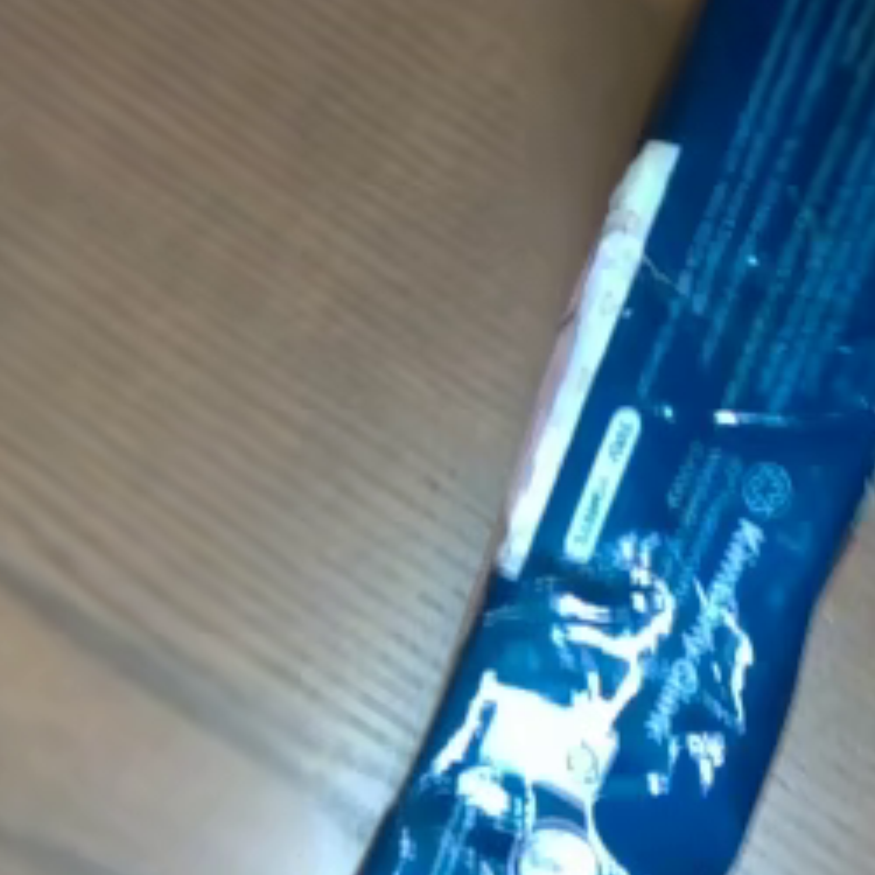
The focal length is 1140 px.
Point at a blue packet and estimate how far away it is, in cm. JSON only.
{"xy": [817, 176], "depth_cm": 16.5}
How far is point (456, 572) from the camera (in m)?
0.26
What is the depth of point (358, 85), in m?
0.24
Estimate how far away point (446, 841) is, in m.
0.20
